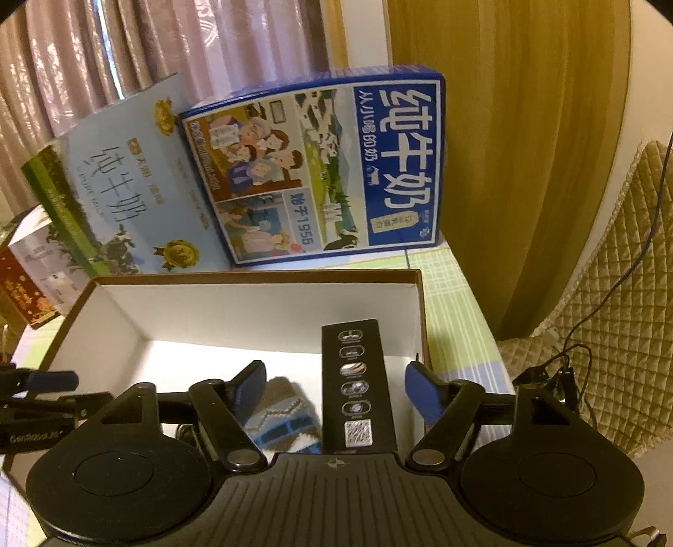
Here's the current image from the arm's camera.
Operator: Estimate depth: the surface at 329,113.
Options: 10.9 inches | 5.4 inches
Robot: 10.9 inches
Operator: Need depth of the surface at 474,252 from the camera.
Options: 22.2 inches | 34.8 inches | 14.2 inches
Robot: 22.2 inches
Operator: i need the depth for the surface at 367,158
Options: 12.4 inches | 18.7 inches
Robot: 12.4 inches
